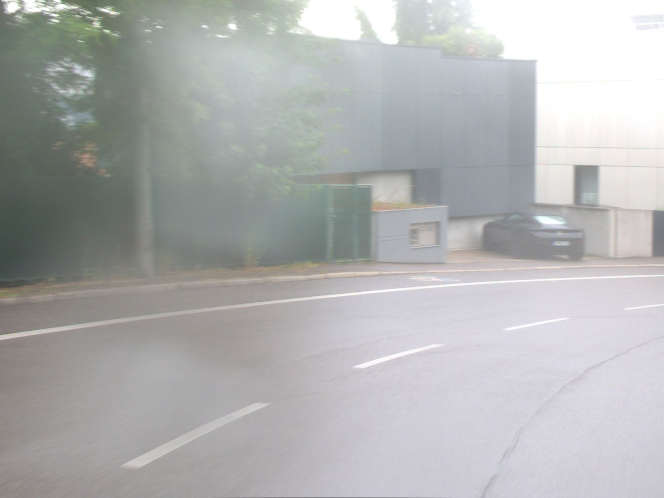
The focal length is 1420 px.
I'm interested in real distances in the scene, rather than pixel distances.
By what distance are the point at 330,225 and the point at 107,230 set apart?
7649 millimetres

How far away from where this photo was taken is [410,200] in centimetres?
4006

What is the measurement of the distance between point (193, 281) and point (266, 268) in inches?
187

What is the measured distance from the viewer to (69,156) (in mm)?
27117

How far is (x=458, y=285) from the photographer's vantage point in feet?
92.6

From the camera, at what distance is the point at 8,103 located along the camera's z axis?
20.9m

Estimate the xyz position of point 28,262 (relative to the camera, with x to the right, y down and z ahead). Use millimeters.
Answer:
(-4802, 218, 22479)

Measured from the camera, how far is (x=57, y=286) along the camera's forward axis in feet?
74.0

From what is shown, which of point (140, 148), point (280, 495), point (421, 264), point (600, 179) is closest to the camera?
point (280, 495)

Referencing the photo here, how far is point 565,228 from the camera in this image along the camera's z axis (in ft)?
126

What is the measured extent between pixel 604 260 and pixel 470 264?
5.34 metres

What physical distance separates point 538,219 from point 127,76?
18216 mm

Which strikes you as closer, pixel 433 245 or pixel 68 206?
pixel 68 206

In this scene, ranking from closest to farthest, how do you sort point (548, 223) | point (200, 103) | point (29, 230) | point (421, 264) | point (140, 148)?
1. point (29, 230)
2. point (200, 103)
3. point (140, 148)
4. point (421, 264)
5. point (548, 223)

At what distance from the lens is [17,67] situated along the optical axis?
21.7 meters

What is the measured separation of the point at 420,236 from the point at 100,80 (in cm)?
1174

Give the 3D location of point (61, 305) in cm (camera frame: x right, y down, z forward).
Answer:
(-382, 79, 2004)

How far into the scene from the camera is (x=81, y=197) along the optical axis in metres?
23.8

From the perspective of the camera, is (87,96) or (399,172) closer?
(87,96)

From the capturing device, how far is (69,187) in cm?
2338

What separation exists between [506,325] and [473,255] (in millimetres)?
19562

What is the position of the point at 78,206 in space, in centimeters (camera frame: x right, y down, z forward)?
(-423, -71, 2369)

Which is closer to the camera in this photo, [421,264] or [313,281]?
[313,281]
